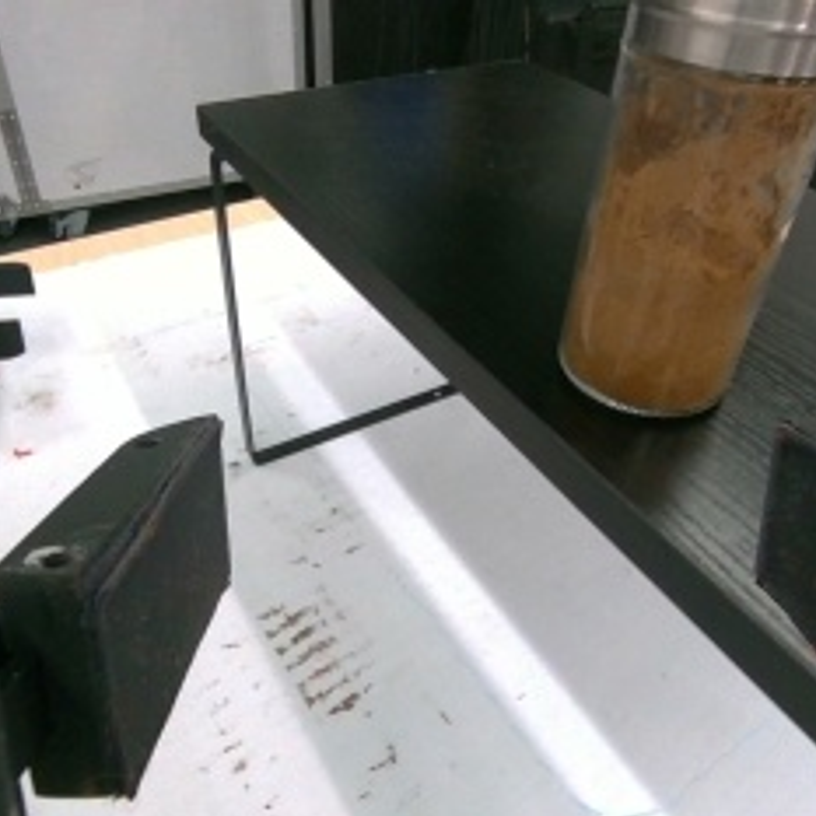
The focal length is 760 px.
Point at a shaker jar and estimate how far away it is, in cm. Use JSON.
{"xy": [737, 64], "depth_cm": 14.2}
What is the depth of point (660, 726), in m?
0.362
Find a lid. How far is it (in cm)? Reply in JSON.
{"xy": [786, 40], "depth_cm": 13.8}
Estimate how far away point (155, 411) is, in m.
0.518
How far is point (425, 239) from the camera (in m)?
0.267
